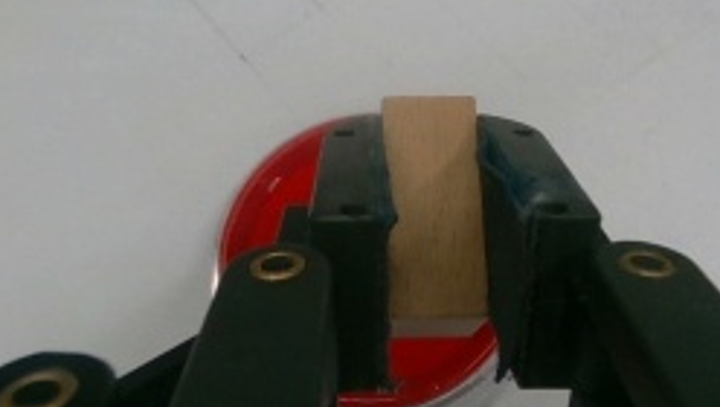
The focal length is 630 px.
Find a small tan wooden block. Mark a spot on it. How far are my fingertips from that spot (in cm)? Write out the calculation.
Where the fingertips would meet: pixel (423, 185), depth ≈ 10.8 cm
Small tan wooden block: pixel (439, 286), depth ≈ 10.2 cm
Ahead = object depth − fingertip depth = 10.2 − 10.8 = -0.6 cm
Right of the fingertips ≈ 0.2 cm
Down from the fingertips ≈ 1.6 cm
Total distance = √(ahead² + right² + down²) = √((-0.6)² + 0.2² + 1.6²) = 1.7 cm
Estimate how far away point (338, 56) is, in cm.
19.7
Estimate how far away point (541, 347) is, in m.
0.088
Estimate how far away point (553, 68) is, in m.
0.192
